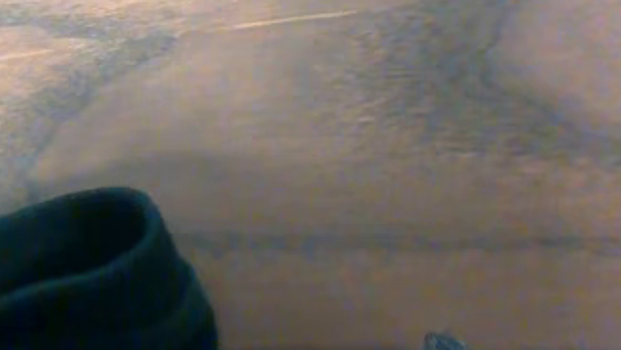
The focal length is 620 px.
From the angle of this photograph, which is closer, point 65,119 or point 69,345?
point 69,345

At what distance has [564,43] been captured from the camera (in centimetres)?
13.9

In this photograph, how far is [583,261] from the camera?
12.5 cm

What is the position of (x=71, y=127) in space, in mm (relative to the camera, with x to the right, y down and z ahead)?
(-51, -10, 127)

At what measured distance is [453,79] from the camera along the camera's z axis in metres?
0.135

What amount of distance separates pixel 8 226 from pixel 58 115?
0.028m

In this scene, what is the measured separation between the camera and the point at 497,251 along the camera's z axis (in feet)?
0.410

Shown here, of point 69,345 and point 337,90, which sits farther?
point 337,90

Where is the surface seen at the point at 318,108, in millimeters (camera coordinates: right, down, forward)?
(1, -14, 132)

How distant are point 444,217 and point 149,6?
0.255ft

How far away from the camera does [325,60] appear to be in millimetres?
135

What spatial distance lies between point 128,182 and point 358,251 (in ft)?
0.157

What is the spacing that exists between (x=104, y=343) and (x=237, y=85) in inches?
2.34

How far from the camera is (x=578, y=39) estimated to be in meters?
0.140

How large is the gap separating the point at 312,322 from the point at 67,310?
0.148 feet

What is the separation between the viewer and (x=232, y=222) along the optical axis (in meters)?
0.123

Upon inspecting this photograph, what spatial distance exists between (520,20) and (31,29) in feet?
0.352

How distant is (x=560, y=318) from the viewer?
0.400 feet

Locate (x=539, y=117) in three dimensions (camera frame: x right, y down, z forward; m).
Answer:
(0.044, -0.011, 0.134)

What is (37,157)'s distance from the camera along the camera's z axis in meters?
0.124
